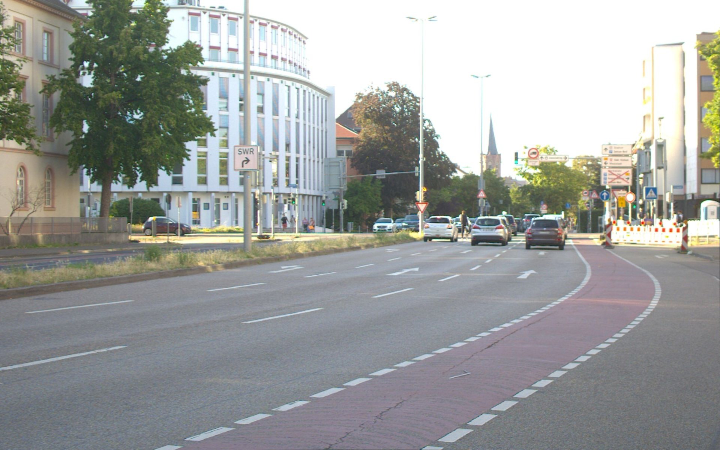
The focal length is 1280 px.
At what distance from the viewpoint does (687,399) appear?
10.7 metres

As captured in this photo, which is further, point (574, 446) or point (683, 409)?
point (683, 409)

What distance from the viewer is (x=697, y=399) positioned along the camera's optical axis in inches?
422

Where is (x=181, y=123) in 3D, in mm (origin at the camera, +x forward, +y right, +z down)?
(67251, -9224, -5034)

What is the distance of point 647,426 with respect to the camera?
30.9ft

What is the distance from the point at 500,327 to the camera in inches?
674

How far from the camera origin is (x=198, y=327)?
16.1m

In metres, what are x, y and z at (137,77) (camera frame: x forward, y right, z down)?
(70.34, -12.03, -7.77)

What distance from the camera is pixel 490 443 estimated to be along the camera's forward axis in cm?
856

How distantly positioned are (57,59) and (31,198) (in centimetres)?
851

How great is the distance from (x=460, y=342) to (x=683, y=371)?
3046 millimetres

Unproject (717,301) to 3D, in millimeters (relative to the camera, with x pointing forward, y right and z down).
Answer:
(23463, 6570, 1476)

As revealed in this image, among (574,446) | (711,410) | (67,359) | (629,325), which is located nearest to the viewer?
(574,446)

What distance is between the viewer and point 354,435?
342 inches

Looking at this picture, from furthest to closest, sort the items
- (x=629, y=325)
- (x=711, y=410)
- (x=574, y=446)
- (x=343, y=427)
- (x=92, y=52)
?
(x=92, y=52) > (x=629, y=325) > (x=711, y=410) > (x=343, y=427) > (x=574, y=446)

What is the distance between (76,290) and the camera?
22502mm

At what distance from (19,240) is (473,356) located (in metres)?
44.8

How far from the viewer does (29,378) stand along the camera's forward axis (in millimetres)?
11153

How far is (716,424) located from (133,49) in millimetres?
59670

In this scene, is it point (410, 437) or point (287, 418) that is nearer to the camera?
point (410, 437)

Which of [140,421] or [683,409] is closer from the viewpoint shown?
[140,421]

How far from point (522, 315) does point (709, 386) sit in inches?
302

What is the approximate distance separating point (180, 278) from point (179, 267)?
4.89ft
